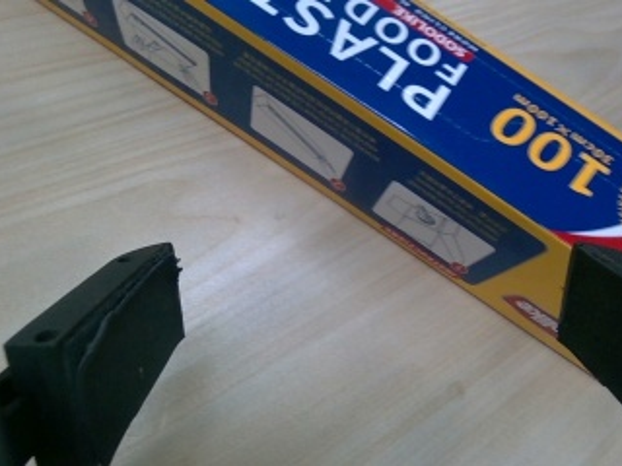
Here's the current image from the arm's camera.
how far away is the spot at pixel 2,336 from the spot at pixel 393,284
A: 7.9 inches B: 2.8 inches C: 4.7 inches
C
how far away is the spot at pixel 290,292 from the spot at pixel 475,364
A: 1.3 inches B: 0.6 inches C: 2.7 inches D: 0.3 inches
C
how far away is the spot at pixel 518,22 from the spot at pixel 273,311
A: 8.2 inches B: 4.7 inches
A
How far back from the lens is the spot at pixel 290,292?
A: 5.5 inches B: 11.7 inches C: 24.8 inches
A
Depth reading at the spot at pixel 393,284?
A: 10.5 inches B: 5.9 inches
B
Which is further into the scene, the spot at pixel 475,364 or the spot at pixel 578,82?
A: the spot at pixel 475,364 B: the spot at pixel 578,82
B
